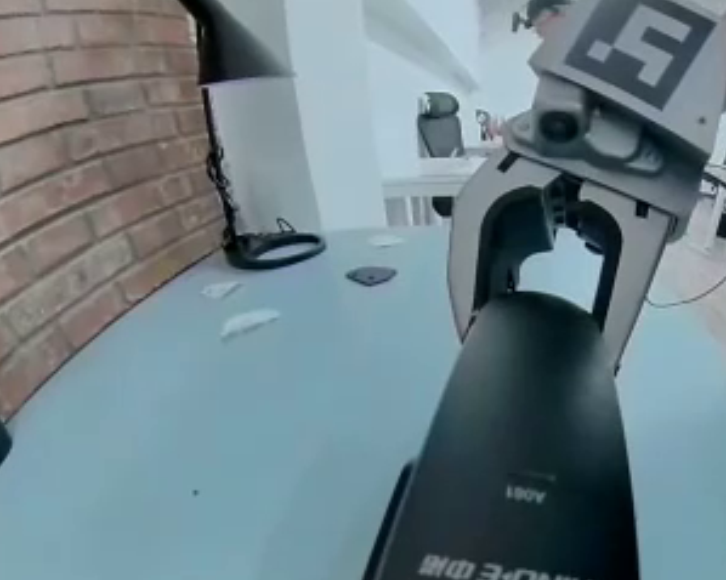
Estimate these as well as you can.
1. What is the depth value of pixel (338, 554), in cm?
~16.2 cm.
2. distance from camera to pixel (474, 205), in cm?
~20.1 cm.
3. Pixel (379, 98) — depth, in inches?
~73.4 in.
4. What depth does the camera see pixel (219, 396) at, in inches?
~12.8 in.
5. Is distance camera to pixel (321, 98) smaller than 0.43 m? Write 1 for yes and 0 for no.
0
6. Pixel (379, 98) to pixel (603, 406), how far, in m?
~2.020 m.
